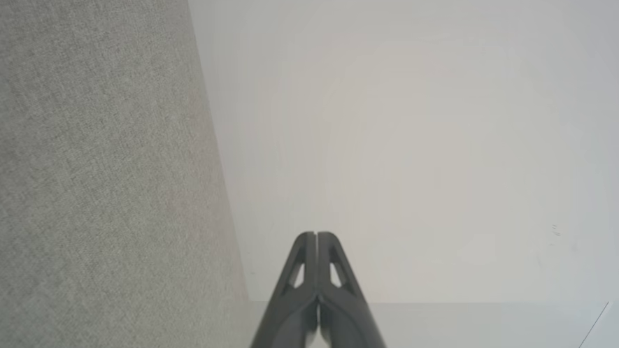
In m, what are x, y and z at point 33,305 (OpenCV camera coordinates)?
(-0.124, 0.059, 0.153)

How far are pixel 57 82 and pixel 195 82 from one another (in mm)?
186

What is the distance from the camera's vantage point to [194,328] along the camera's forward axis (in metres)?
0.311

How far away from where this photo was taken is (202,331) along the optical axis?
32.7cm

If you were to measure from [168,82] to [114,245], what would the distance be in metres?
0.139

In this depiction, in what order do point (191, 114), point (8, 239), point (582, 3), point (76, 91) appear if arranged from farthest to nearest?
point (582, 3) → point (191, 114) → point (76, 91) → point (8, 239)

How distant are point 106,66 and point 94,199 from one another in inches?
3.08

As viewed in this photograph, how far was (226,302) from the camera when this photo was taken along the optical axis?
1.318 feet

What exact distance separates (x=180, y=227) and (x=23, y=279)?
14.4 centimetres

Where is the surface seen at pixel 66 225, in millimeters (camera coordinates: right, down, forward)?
(-121, 25, 172)

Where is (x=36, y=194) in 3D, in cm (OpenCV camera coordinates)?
(-12.2, 0.9, 15.5)

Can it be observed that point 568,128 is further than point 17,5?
Yes

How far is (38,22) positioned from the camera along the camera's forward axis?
0.517 ft

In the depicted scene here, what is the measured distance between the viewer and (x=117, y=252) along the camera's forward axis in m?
0.208

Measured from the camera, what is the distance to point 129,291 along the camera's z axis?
0.219 metres

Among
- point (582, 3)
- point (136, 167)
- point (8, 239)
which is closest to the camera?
point (8, 239)

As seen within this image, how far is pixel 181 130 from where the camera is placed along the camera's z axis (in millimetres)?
301

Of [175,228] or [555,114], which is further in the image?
[555,114]

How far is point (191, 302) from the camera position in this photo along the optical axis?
1.005 feet

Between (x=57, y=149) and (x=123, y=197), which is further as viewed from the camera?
(x=123, y=197)

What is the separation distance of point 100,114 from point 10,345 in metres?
0.120

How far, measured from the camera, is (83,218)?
7.18 inches
